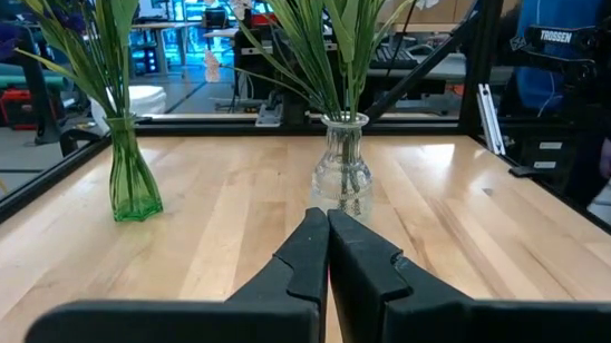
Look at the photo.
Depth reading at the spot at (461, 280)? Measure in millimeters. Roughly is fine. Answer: 349
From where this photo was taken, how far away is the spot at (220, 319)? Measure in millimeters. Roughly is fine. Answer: 34
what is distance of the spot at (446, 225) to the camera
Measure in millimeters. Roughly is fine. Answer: 438
